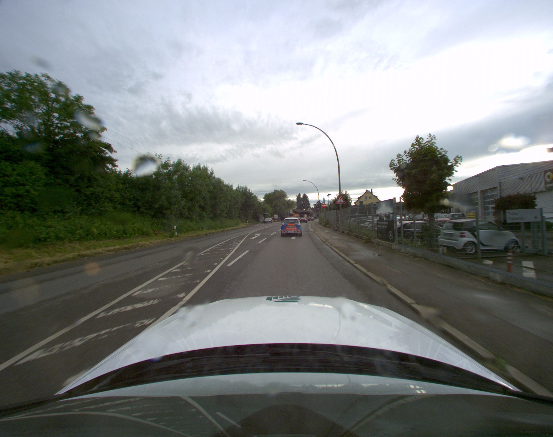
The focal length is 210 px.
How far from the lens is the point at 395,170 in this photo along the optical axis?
35.5 ft

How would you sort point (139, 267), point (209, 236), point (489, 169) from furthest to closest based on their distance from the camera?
1. point (489, 169)
2. point (209, 236)
3. point (139, 267)

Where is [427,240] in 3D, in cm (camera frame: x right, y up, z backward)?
(600, -94, -846)

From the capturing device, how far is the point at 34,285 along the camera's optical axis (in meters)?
4.97

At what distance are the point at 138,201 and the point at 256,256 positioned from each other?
44.6 feet

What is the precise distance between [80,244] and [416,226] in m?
15.6

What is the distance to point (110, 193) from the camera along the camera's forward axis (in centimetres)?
1371

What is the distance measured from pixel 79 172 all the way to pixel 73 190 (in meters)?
1.24

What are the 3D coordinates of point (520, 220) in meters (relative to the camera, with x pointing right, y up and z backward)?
(9.52, -0.14, -8.22)

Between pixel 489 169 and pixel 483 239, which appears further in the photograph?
pixel 489 169

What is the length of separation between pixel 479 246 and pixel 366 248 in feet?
16.8

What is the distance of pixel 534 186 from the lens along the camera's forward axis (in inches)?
737

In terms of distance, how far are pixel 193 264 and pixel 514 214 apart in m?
12.4

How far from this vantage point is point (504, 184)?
75.6 feet

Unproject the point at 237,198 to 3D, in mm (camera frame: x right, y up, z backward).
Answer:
(-8586, 3674, -41532)

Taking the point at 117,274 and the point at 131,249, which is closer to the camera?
the point at 117,274

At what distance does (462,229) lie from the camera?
8.41 meters

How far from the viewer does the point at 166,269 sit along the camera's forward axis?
20.6ft

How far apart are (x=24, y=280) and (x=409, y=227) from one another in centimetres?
1245

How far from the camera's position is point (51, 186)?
10.7 m

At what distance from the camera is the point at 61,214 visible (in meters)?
10.7

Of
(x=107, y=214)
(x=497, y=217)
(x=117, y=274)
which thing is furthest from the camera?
(x=107, y=214)

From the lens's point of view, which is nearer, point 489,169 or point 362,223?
point 362,223
